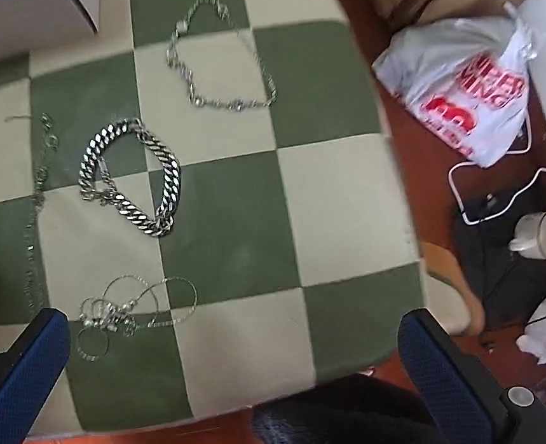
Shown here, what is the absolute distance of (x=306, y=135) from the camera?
0.734 feet

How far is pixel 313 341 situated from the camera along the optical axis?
220mm

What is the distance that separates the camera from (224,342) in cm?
21.5

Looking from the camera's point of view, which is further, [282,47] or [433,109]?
[433,109]

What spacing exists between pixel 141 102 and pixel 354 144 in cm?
12.9

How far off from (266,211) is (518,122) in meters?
0.571

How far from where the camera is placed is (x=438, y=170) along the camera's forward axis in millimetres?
684

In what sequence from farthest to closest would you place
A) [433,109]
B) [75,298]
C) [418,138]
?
1. [418,138]
2. [433,109]
3. [75,298]

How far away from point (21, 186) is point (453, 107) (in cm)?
60.1

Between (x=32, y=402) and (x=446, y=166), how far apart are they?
73.7 centimetres

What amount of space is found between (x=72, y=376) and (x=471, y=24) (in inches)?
27.21

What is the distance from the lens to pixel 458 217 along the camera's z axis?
675 mm

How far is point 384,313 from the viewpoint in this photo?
224 mm

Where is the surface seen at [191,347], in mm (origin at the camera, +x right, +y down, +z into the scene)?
(-46, 72, 213)

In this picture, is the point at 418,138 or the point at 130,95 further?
the point at 418,138

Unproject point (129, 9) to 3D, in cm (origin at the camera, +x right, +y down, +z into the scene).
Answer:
(-9.1, -13.8, 21.6)

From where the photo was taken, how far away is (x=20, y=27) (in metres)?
0.180

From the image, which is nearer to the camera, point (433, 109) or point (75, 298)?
point (75, 298)

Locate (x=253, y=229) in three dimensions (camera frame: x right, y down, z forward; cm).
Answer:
(-1.1, 0.4, 21.9)

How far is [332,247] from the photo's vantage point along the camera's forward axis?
0.730 ft

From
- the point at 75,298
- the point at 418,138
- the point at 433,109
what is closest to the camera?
the point at 75,298

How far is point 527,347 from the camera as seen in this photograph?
0.657 meters

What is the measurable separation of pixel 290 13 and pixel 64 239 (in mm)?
199
